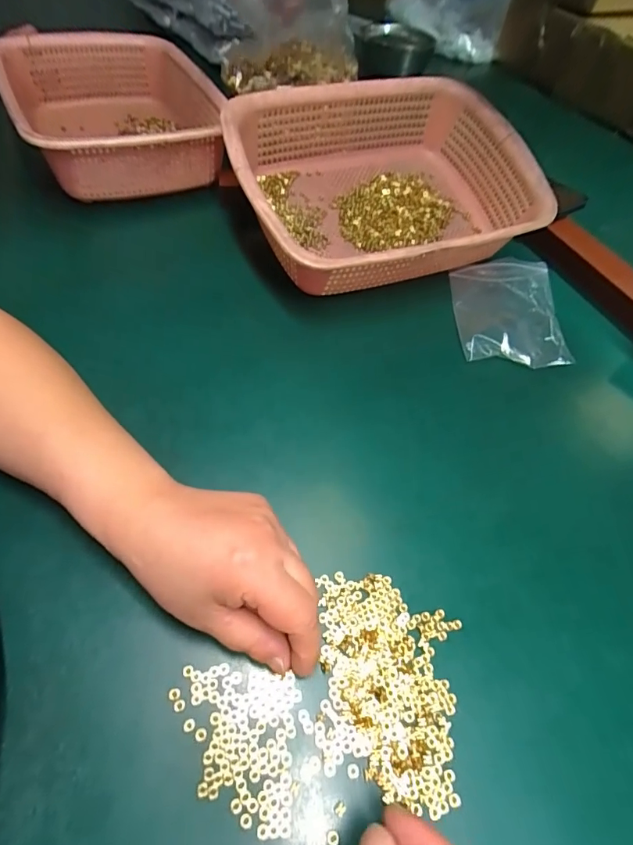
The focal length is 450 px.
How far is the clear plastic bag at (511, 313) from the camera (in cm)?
43.4
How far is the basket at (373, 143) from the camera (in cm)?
45.9
